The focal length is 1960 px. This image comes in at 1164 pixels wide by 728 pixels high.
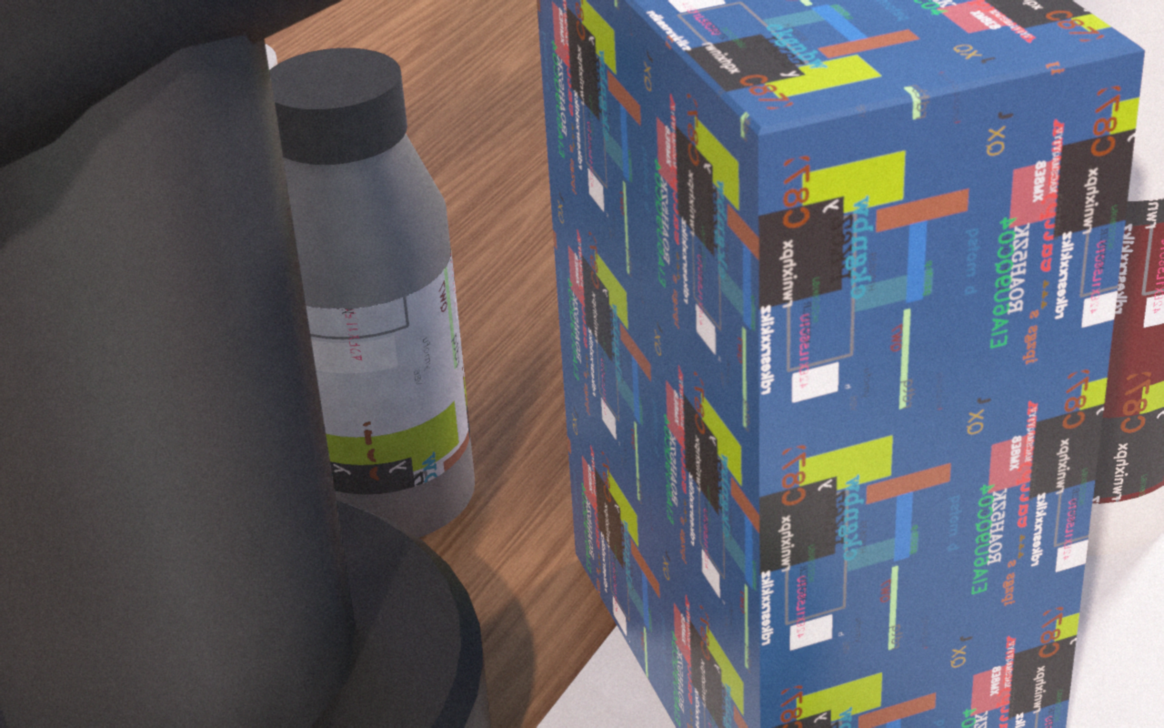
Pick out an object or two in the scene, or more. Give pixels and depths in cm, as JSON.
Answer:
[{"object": "bottle", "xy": [376, 288], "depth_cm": 42.3}]

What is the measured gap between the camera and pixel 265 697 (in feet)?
1.148

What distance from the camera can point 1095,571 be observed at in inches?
17.29

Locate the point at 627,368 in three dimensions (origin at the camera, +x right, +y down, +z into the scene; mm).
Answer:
(9, 1, 376)

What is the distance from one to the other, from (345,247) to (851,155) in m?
0.156

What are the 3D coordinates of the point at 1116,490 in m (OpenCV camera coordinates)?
(0.118, 0.028, 0.434)

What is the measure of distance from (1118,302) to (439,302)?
0.481 feet

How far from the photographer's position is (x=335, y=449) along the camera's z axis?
44.8cm

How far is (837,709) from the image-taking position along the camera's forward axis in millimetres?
354

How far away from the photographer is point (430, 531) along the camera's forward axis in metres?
0.464

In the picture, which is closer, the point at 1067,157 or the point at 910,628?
the point at 1067,157

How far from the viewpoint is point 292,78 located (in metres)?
0.418

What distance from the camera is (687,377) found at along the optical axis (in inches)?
13.46

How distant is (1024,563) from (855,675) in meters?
0.036

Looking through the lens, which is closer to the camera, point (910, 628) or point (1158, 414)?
point (910, 628)

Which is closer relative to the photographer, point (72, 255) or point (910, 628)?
point (72, 255)

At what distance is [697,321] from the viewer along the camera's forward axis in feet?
1.083

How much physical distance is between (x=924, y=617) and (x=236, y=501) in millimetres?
123
